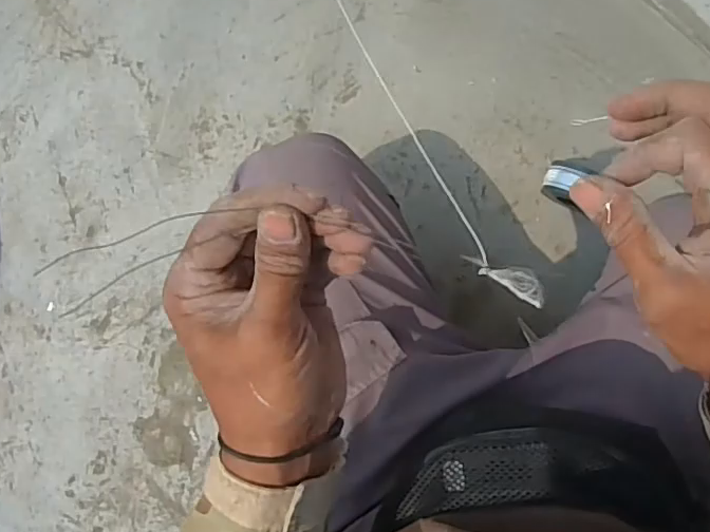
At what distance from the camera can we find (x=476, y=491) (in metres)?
0.407

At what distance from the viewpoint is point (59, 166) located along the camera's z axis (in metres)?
0.954

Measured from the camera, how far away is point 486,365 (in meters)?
0.552

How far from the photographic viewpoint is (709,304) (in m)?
0.242

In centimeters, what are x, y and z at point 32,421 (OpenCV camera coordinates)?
(-52.6, 24.6, 93.2)

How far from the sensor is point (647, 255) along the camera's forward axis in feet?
0.846

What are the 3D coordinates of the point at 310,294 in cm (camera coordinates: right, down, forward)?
(-2.3, 1.5, 33.1)

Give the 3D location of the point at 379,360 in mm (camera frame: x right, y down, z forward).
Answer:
(19, 77, 528)

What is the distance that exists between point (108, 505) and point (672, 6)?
1092 mm

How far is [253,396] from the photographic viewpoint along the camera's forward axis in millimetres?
282

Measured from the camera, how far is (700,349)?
0.255 meters

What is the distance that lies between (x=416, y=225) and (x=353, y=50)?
0.261 metres

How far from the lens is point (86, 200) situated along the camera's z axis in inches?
36.86

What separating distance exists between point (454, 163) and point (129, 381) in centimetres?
55.4

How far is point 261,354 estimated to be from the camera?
10.85 inches
